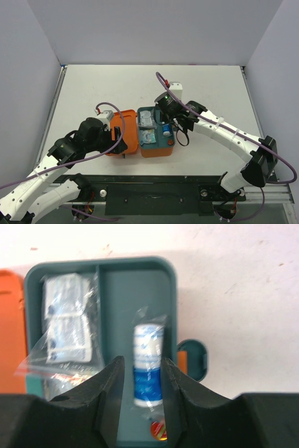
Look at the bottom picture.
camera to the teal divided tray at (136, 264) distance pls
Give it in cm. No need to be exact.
Roughly 20 cm
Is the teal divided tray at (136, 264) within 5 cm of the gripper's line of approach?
Yep
